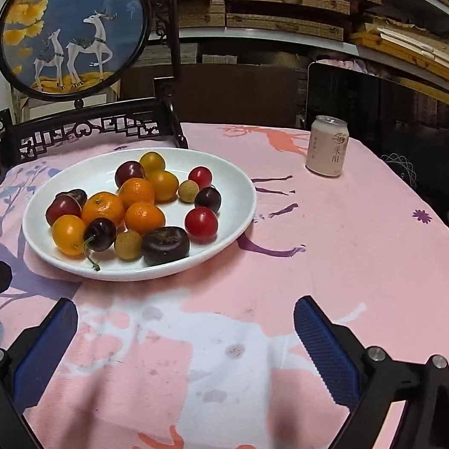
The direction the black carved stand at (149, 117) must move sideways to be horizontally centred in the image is right.
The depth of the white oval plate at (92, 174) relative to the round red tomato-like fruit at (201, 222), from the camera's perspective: farther.
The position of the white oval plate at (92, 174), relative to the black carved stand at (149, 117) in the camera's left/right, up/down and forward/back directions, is 2.2in to the left, 5.7in down and 5.6in back.
